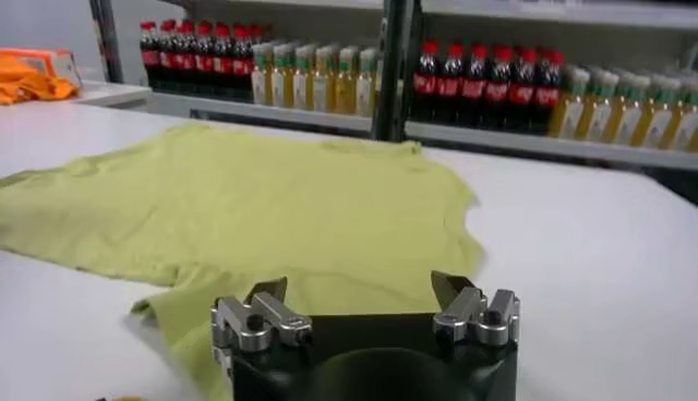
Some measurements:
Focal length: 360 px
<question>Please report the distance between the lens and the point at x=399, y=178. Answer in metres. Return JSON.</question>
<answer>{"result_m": 0.527}</answer>
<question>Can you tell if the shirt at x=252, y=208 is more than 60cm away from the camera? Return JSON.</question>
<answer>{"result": false}</answer>
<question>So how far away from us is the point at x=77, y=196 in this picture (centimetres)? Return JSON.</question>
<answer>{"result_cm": 40.8}</answer>
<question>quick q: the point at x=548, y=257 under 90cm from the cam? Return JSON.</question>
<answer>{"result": true}</answer>
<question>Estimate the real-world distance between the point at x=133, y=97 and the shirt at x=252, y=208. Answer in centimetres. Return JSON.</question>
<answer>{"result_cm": 82.0}</answer>
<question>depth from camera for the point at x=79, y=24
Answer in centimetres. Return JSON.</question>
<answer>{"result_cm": 191.2}</answer>
